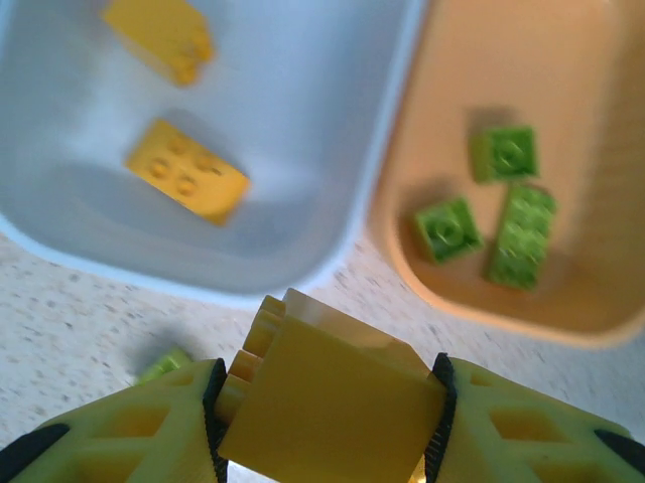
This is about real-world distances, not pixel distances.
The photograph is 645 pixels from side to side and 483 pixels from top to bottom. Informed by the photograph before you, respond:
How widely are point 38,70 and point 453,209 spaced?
0.217 meters

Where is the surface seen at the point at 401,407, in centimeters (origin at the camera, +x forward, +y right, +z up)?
(7.8, 1.6, -3.3)

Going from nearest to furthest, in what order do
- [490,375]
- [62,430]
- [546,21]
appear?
1. [62,430]
2. [490,375]
3. [546,21]

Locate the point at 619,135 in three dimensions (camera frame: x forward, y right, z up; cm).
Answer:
(24.6, 18.9, 6.7)

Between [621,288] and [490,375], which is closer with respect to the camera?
[490,375]

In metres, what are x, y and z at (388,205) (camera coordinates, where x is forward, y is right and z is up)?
(0.176, 0.030, 0.016)

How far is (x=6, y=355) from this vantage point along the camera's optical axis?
0.694 ft

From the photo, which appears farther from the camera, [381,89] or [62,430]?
[381,89]

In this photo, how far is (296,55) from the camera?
23.1cm

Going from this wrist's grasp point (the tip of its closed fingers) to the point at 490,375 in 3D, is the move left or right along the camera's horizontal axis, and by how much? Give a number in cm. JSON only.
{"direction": "right", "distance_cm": 3.4}

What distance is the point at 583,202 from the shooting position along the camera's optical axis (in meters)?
0.256

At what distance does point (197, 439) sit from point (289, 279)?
0.117m

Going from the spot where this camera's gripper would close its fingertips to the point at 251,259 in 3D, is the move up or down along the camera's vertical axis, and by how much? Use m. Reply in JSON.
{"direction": "up", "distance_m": 0.024}

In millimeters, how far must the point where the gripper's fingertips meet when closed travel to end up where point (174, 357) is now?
143

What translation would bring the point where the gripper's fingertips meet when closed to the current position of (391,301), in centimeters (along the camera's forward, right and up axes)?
(15.3, 4.2, -0.4)

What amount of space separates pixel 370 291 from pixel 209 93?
0.151 m

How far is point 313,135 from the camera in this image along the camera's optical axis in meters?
0.233

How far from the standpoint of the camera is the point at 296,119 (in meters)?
0.232

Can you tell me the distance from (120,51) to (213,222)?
10.7 centimetres

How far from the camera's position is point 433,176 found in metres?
0.245

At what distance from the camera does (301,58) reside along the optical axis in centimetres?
23.2

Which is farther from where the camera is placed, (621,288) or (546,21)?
(546,21)

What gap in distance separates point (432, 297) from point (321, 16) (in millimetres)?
176

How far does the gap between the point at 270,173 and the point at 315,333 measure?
0.542 ft

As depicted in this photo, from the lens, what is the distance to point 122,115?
0.709ft

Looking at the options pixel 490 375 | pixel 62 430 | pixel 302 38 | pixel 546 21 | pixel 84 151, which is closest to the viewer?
pixel 62 430

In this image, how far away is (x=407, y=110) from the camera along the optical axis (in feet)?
0.584
